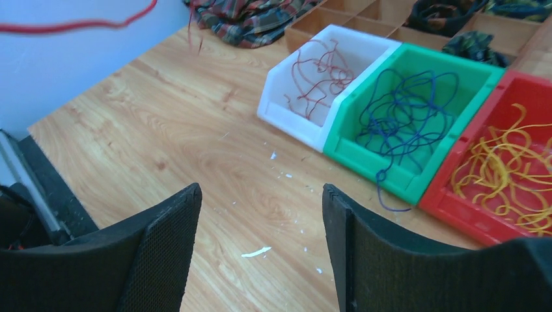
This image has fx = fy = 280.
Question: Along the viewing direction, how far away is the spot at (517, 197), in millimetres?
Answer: around 294mm

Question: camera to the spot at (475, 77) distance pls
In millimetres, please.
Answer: around 326mm

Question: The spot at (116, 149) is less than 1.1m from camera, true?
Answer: yes

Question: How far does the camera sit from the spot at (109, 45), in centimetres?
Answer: around 64.5cm

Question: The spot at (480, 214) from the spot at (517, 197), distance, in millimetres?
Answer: around 83mm

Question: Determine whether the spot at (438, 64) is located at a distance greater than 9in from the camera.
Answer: yes

